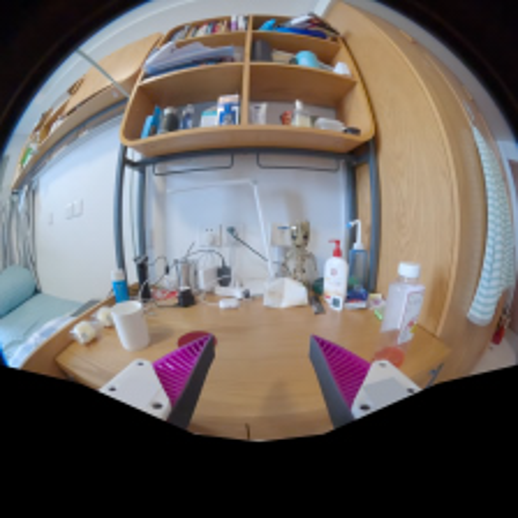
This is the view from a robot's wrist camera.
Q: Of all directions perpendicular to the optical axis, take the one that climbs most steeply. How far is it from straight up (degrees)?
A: 10 deg
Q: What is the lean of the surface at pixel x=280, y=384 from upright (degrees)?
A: 90 deg
